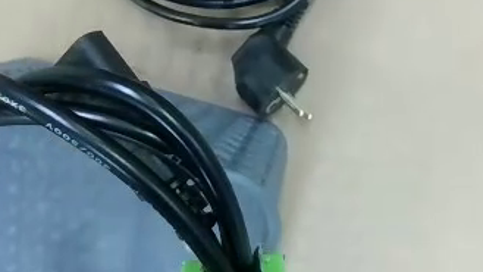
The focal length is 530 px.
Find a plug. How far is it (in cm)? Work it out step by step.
Location: (270, 74)
Edges: (266, 27), (274, 112)
Size in pixels = sqrt((274 - 266)^2 + (112 - 27)^2) = 85 px
Physical size ≈ 4.7 cm
Depth = focal length * physical size / size in pixels = 530 * 4.7 / 85 = 29.3 cm
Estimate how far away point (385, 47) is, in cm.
29.4
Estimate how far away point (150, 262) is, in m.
0.361
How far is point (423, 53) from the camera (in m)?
0.290
